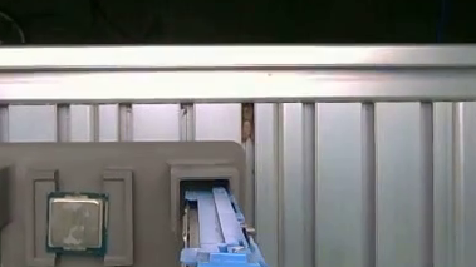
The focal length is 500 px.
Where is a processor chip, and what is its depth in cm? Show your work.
Position in the image: (75, 214)
Edges: (48, 221), (105, 223)
Span in pixels = √((105 − 48)² + (223 − 221)²) = 57 px
True span ≈ 3.4 cm
Depth = focal length × true span ÷ span in pixels = 500 × 3.4 ÷ 57 = 29.8 cm
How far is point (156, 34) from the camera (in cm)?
114.3
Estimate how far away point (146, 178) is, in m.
0.31
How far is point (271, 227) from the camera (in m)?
0.33
